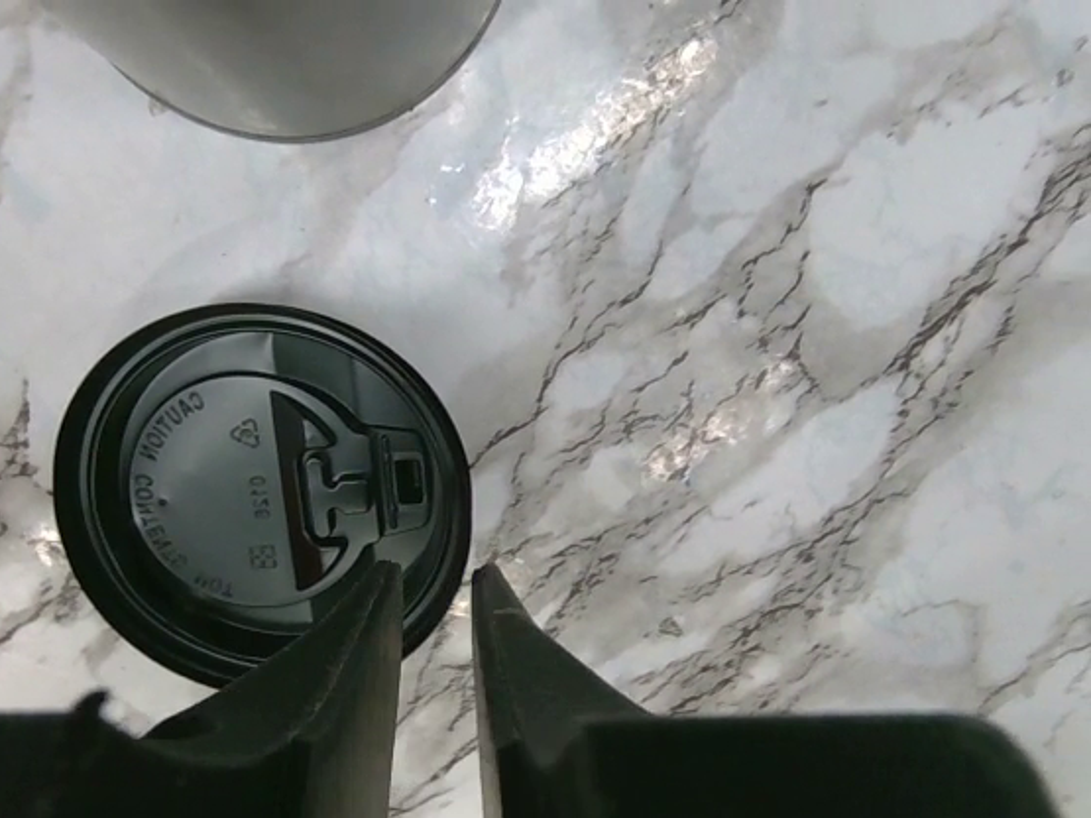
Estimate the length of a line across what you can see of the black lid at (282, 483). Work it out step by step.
Real size: about 9.3 cm
Edge pixels: (58, 522), (463, 453)
Size in the image = sqrt((463 - 58)^2 + (522 - 453)^2) = 411 px
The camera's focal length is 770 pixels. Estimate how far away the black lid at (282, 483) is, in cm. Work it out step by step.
Depth = focal length * real size / size in the image = 770 * 9.3 / 411 = 17.4 cm
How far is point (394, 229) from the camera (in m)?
0.181
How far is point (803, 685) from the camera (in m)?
0.219
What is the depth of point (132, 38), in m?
0.113
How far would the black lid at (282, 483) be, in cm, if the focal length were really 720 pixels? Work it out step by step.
Depth = focal length * real size / size in the image = 720 * 9.3 / 411 = 16.3 cm
